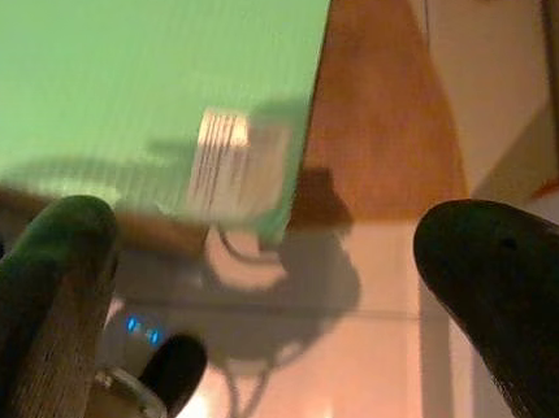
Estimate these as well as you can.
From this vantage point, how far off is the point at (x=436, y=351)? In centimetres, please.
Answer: I'd estimate 61.3 cm.
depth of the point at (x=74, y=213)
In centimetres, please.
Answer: It's 8.6 cm away.
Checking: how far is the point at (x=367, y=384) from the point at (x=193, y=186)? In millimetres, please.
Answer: 557 mm or so.
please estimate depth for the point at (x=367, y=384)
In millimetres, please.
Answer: Somewhere near 646 mm.
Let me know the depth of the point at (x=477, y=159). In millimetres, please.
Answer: Somewhere near 729 mm.
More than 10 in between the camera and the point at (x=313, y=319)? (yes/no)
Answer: Yes.
